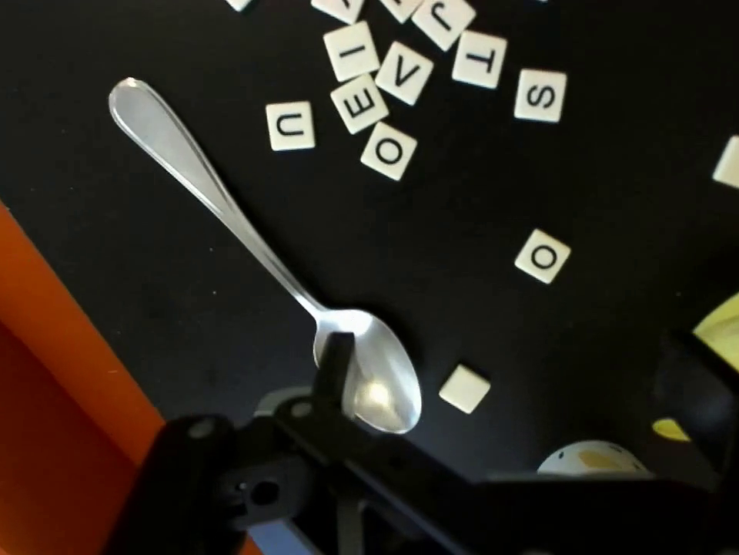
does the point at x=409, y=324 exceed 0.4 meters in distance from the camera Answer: no
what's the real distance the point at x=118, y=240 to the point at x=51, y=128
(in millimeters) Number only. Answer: 54
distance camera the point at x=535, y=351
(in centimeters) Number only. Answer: 26.7
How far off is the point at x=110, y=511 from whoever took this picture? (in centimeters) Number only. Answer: 68.6
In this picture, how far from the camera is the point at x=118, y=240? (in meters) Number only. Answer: 0.270
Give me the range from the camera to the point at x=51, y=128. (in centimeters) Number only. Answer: 25.7
